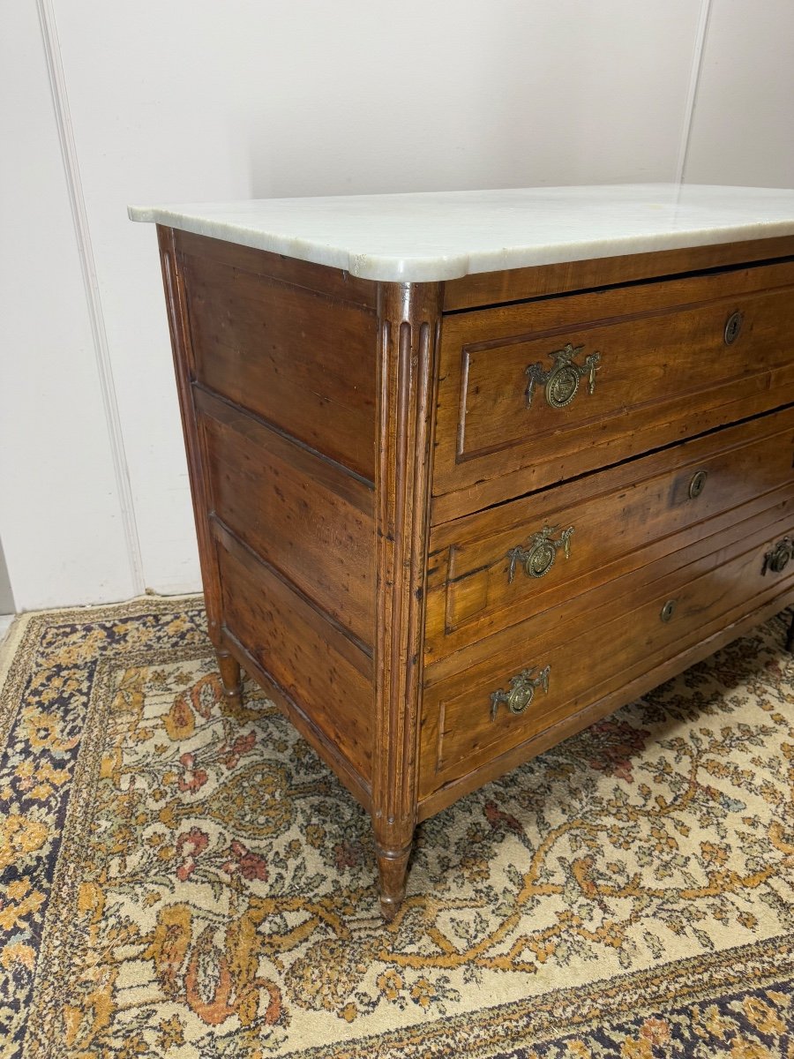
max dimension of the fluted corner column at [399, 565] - 0.75 meters
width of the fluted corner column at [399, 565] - 0.06 meters
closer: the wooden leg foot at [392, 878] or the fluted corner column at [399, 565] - the fluted corner column
